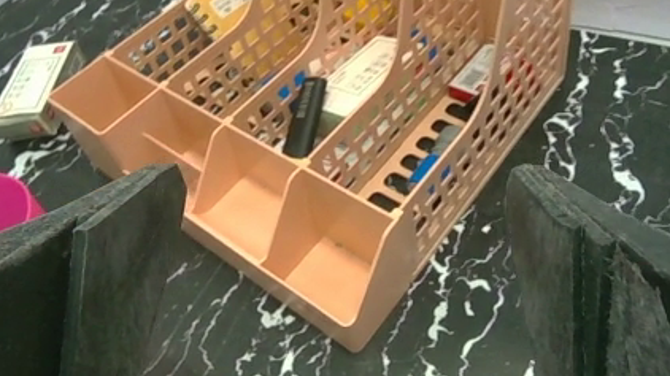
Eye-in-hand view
### In a straight line, how far is the organizer at (372, 37) from the fingertips (cm)? Not visible? Then just say N/A.
44.8

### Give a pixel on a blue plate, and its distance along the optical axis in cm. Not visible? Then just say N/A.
N/A

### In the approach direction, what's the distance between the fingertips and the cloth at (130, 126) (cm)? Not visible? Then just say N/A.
N/A

